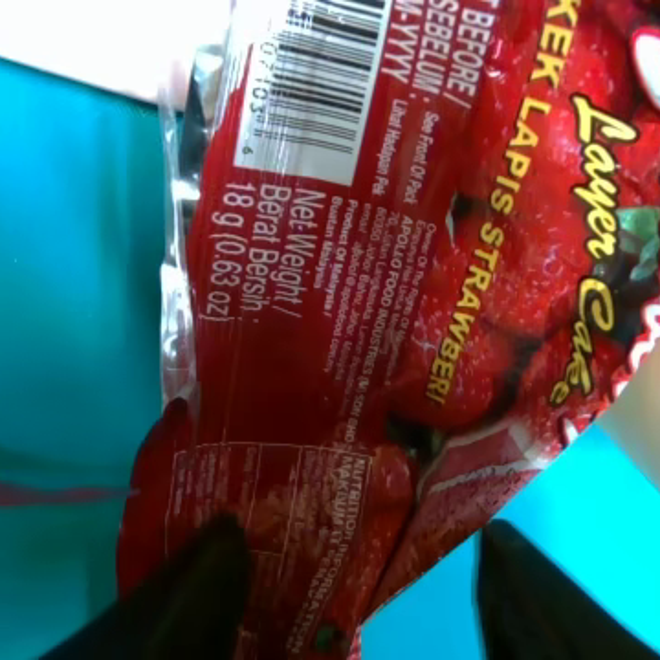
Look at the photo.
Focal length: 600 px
Tell me the horizontal and vertical moves to align the end effector with the red shiny snack wrapper at (477, 156).
1 inch to the right, 2 inches up
How far does the camera sit from the red shiny snack wrapper at (477, 156)?
roughly 3 inches
